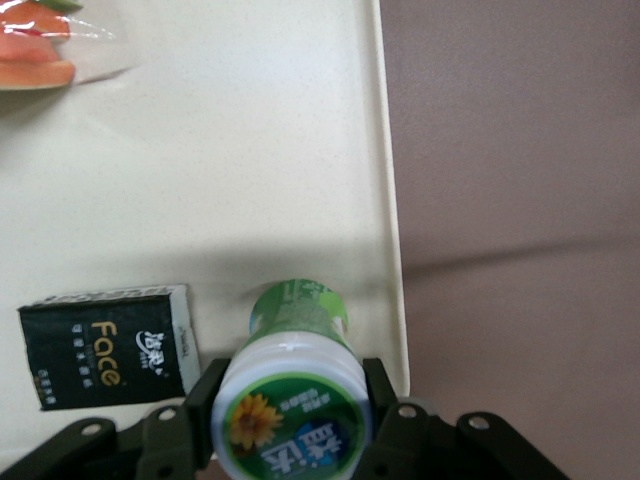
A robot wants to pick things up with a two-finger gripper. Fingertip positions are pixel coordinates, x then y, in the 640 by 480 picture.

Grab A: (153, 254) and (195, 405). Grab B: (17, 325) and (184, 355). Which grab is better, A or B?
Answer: A

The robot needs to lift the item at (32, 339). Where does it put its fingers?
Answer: [[106, 268], [163, 403]]

